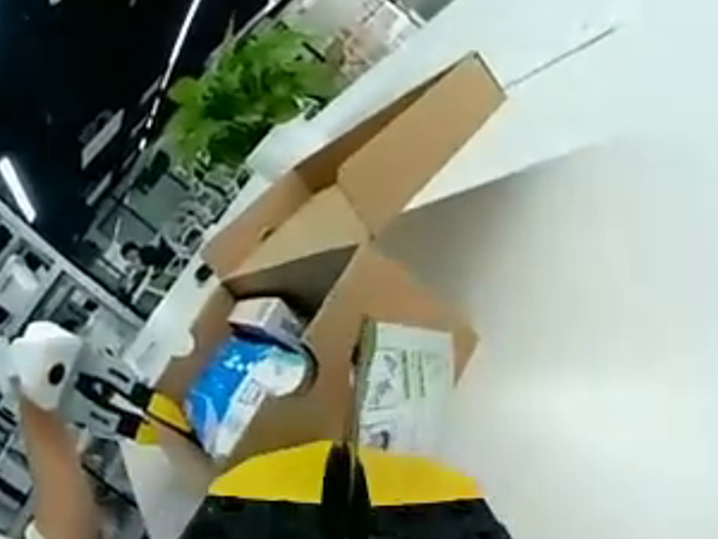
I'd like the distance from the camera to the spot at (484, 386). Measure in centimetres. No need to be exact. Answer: 26 centimetres.
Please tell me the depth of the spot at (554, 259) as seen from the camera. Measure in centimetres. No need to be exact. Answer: 28 centimetres.
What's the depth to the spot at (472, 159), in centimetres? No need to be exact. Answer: 46 centimetres.
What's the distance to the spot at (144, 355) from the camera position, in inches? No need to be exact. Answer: 51 inches.
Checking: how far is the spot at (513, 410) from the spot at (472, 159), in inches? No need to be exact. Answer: 11 inches.
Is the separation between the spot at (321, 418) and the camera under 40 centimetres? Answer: Yes.
